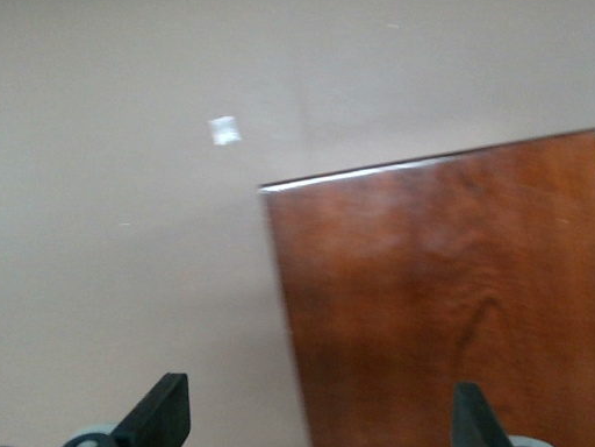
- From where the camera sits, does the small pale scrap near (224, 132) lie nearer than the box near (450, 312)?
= No.
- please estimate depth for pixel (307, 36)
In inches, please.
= 21.0
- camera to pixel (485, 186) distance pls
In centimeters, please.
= 32.8
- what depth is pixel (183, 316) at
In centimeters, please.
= 56.8
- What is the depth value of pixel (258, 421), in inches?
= 22.5
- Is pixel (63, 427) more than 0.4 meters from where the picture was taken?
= Yes.
